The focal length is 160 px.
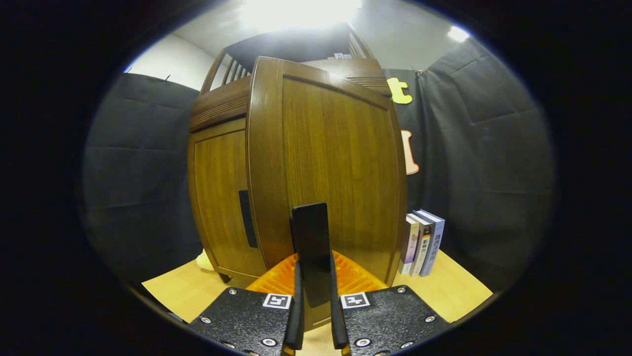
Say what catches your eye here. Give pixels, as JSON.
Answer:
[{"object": "square black-and-white markers", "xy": [278, 300]}, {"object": "shoe cabinet", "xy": [296, 163]}, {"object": "books", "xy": [421, 242]}]

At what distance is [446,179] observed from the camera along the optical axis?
48.8 cm

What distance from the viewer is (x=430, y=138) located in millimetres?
555
